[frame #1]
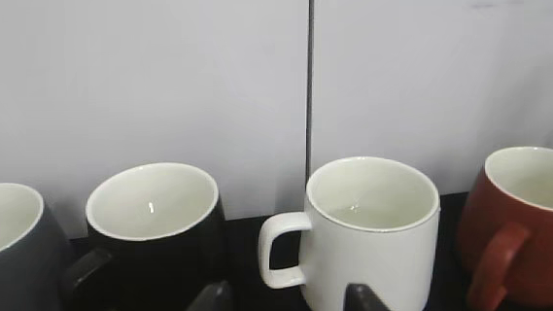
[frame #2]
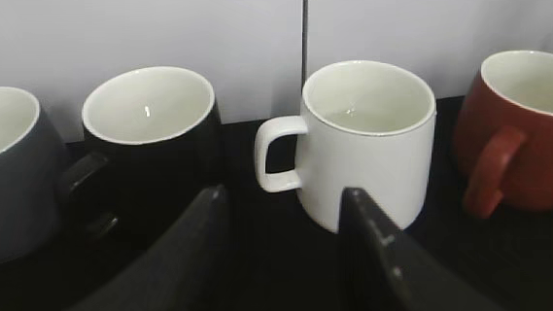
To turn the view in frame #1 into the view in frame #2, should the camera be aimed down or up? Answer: down
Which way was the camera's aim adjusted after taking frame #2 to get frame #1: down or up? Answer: up
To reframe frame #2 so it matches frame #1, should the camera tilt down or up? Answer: up
